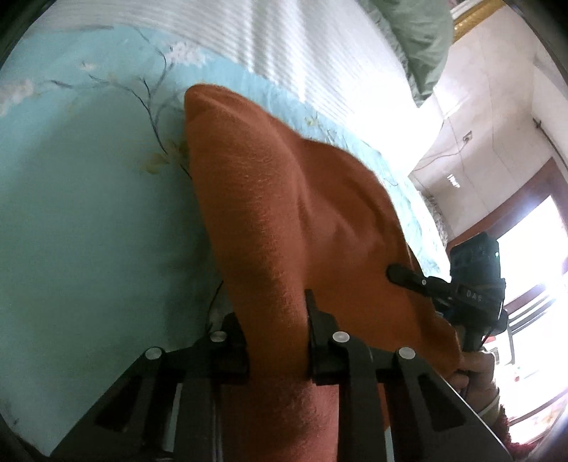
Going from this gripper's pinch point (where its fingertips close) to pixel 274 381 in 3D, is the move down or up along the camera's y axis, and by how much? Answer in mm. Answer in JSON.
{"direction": "down", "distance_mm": 21}

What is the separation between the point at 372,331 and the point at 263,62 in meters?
0.39

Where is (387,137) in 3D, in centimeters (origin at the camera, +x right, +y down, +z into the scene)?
(30.3, -28.6, 51.4)

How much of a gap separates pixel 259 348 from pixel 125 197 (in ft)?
0.40

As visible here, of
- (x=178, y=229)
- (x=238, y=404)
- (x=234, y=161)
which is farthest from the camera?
(x=178, y=229)

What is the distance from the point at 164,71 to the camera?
16.8 centimetres

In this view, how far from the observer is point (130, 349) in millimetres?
84

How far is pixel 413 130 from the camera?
53.6cm

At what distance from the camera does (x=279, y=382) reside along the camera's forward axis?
0.241ft

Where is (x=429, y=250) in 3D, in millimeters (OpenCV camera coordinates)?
(342, 26, 417)

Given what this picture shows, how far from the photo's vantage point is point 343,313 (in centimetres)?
15.6

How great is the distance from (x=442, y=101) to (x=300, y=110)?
0.59 meters

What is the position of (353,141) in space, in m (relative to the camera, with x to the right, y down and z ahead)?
(0.158, -0.210, 0.420)

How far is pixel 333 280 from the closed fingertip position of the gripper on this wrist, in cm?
5.8

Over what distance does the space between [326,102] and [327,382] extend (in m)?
0.46

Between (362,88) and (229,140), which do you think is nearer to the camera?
(229,140)

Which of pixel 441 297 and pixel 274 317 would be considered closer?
pixel 274 317

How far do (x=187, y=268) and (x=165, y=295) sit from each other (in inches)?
0.93

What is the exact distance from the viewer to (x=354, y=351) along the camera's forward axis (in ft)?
0.23

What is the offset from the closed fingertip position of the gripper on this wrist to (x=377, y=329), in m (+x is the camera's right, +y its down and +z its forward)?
(0.081, 0.039, 0.026)

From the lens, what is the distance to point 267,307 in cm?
8.5

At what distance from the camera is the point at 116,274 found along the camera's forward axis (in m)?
0.09

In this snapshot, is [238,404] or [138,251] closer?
[238,404]

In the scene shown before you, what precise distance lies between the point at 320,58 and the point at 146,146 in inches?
13.23

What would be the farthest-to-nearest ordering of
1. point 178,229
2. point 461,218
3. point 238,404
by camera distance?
point 461,218, point 178,229, point 238,404

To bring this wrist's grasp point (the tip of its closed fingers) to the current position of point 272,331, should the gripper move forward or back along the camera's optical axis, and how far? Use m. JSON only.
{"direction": "back", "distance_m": 0.049}

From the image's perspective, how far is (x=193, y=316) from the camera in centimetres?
12.1
